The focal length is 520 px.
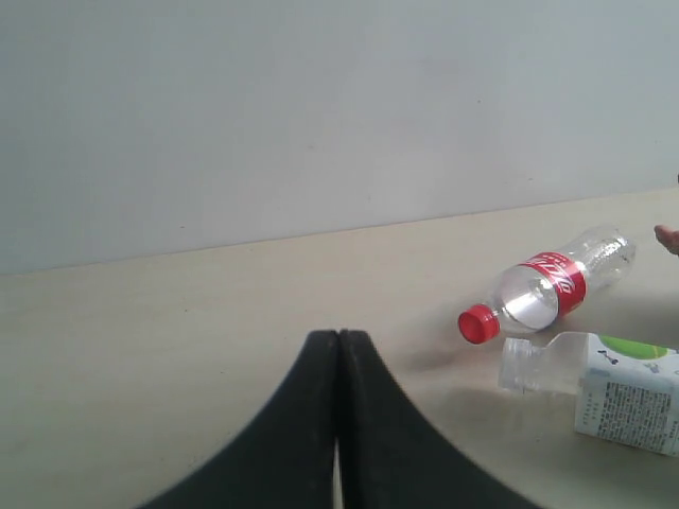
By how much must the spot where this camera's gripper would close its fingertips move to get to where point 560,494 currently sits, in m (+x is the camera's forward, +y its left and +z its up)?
(0.215, -0.140, -0.135)

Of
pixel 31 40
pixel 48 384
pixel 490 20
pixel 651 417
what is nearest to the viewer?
pixel 651 417

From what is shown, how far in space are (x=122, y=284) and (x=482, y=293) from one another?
41.2 cm

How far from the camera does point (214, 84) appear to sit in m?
0.602

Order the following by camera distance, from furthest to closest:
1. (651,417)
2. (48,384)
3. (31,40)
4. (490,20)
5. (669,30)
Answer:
(669,30), (490,20), (31,40), (48,384), (651,417)

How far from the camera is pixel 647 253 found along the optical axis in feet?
2.096

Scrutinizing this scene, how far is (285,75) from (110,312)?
1.080 feet

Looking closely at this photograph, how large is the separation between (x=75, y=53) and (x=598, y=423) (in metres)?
0.591

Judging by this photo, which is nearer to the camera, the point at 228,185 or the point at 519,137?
the point at 228,185

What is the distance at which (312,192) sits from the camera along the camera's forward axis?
2.271ft

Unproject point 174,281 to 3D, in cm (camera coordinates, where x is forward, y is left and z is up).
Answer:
(61.9, 19.2, -6.0)

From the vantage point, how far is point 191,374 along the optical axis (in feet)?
1.509

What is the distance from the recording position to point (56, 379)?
1.518 ft

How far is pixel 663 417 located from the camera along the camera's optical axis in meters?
0.334

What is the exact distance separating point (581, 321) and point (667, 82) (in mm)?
438

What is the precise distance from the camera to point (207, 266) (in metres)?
0.650

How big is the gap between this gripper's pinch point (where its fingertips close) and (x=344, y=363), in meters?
0.022

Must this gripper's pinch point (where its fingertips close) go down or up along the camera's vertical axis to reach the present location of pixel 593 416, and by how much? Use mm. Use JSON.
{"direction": "down", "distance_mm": 95}

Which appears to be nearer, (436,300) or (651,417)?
(651,417)

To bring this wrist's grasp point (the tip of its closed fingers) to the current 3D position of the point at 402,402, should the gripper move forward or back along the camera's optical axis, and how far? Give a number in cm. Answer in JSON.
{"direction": "back", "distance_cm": 3.3}

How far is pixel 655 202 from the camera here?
0.792 meters

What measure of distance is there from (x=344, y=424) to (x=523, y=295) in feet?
1.343

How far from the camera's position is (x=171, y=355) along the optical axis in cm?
48.7

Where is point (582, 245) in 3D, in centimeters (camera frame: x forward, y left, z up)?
(53.8, -25.1, -1.5)

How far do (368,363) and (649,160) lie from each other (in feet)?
2.796

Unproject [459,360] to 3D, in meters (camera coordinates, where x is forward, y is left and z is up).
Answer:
(0.461, -0.108, -0.114)

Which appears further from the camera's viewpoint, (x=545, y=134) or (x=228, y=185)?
(x=545, y=134)
